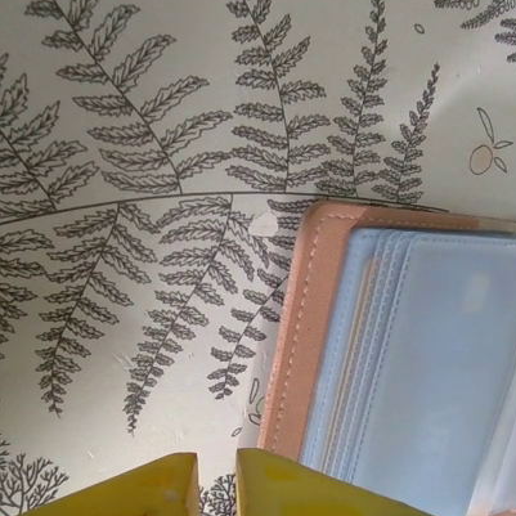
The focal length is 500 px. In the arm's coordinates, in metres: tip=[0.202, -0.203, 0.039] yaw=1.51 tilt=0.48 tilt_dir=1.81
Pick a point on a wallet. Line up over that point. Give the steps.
Wallet: at (443, 380)
Where the gripper would land: (166, 408)
Error right in the image ≈ 0.073 m
Error up in the image ≈ -0.004 m
Image right, in the arm's axes = (cos(yaw), sin(yaw)) = (cos(1.51), sin(1.51)) = (0.061, 0.998)
Image up, in the arm's axes = (-sin(yaw), cos(yaw)) = (-0.998, 0.061)
Move = error right * image right + error up * image up = 0.073 * (0.061, 0.998) + (-0.004) * (-0.998, 0.061) = (0.008, 0.073) m
New position = tip + move = (0.202, -0.203) + (0.008, 0.073) = (0.210, -0.130) m
Distance to move = sqrt(0.008^2 + 0.073^2) = 0.073 m
Lined up already (within 0.02 m)? 0.073 >= 0.02, so no
